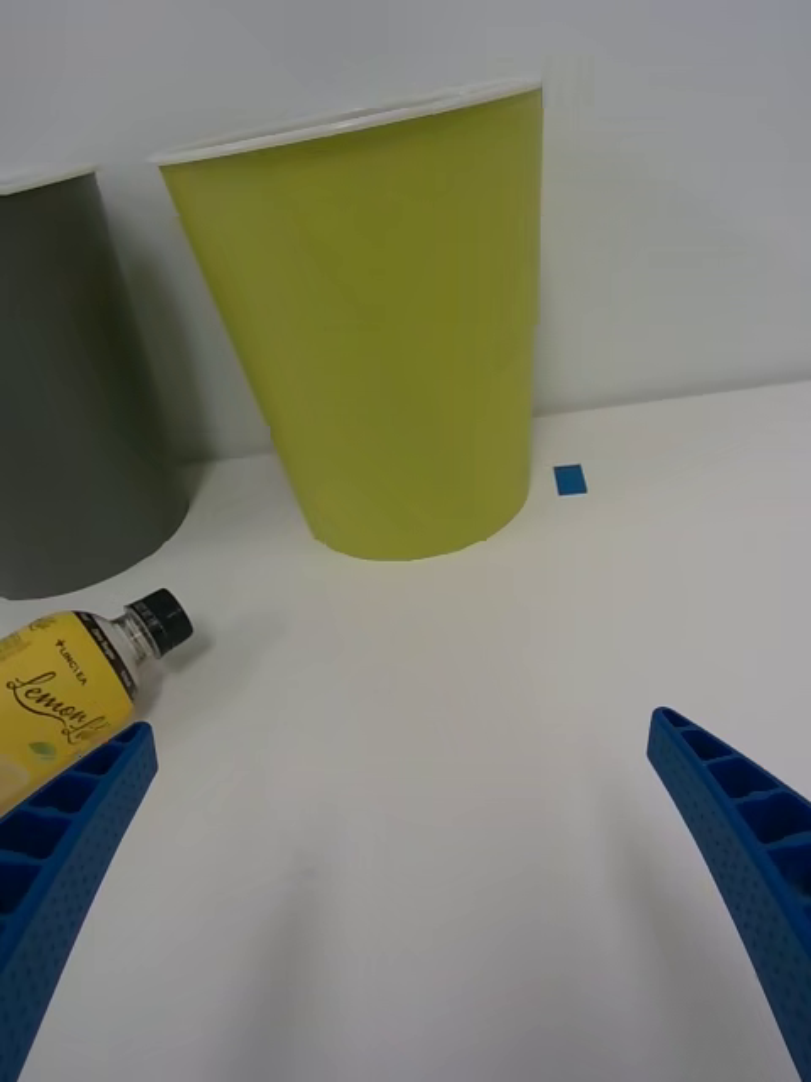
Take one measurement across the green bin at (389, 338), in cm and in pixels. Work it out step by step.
Actual size ≈ 23.1 cm
Opposite edges: (346, 116), (441, 554)
Size in pixels = √((441 − 346)² + (554 − 116)²) = 448 px
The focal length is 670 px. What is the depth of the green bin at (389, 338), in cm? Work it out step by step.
Depth = focal length × actual size / size in pixels = 670 × 23.1 / 448 = 34.5 cm
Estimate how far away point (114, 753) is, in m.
0.137
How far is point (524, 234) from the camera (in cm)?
32.4
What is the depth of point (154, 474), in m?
0.458
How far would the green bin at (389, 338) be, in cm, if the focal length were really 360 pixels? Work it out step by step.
Depth = focal length × actual size / size in pixels = 360 × 23.1 / 448 = 18.6 cm
